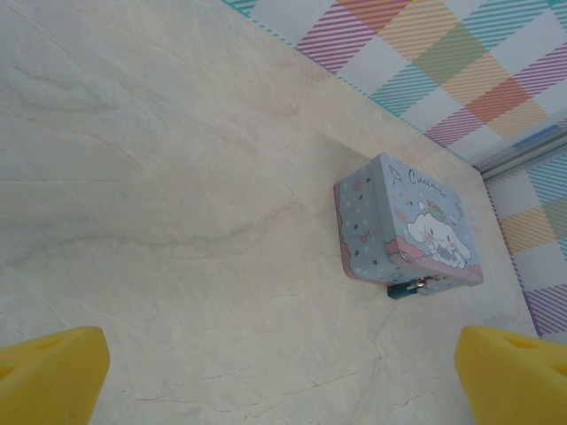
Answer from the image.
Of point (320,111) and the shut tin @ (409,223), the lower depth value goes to the shut tin @ (409,223).
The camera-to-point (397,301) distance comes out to 42 centimeters.
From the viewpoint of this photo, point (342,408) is 31 centimeters away.
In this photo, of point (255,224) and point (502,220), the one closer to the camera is point (255,224).
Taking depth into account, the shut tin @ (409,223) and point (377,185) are 5 centimeters apart.
